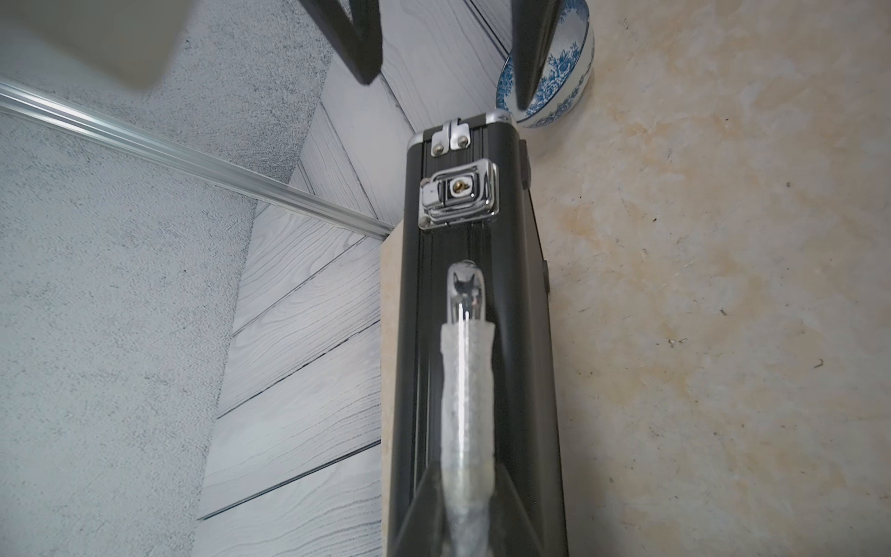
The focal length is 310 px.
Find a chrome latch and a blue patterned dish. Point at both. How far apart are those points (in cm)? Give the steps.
Chrome latch: pixel (459, 194), depth ~ 14.4 cm
Blue patterned dish: pixel (571, 56), depth ~ 29.9 cm
Offset in the image plane ~ 20.2 cm
Depth offset = 29.9 - 14.4 = 15.5 cm
Distance = sqrt(offset in the image plane**2 + depth offset**2) = sqrt(20.2**2 + 15.5**2) = 25.5 cm
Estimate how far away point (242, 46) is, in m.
0.428
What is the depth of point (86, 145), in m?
0.474
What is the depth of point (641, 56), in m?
0.294
